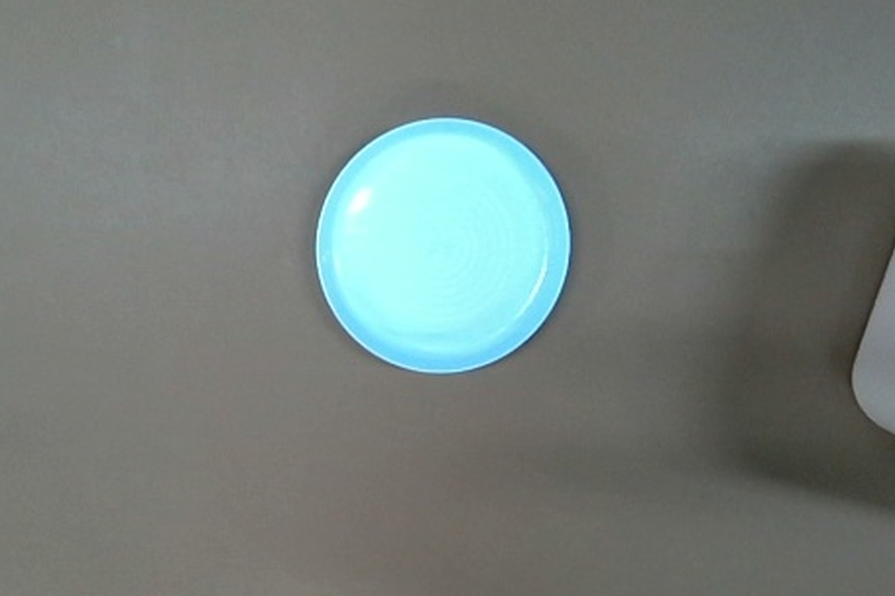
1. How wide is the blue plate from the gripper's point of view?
188 millimetres
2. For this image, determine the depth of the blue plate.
Maybe 574 millimetres.
